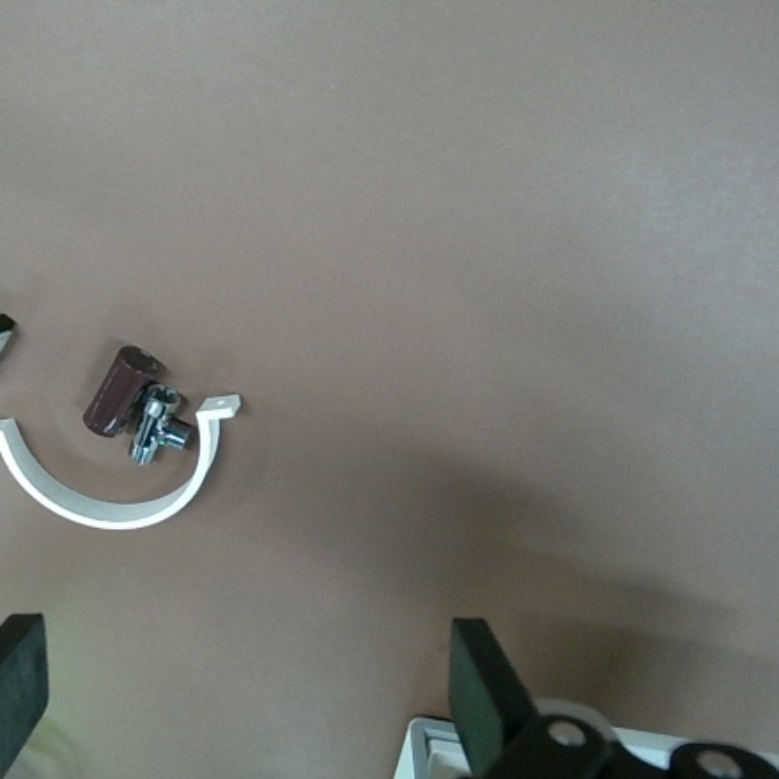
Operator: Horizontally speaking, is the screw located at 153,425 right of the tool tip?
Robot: No
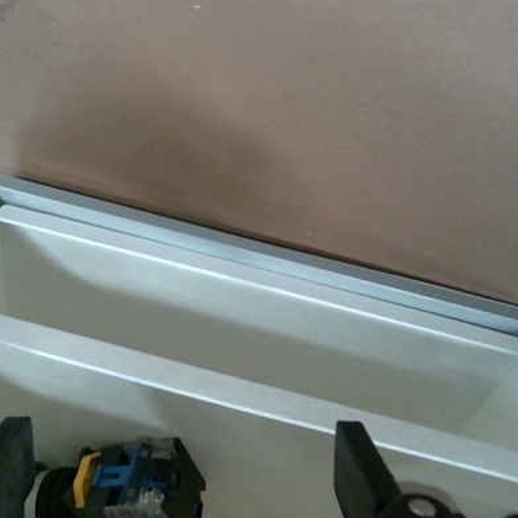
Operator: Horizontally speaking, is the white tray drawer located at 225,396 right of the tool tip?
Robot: Yes
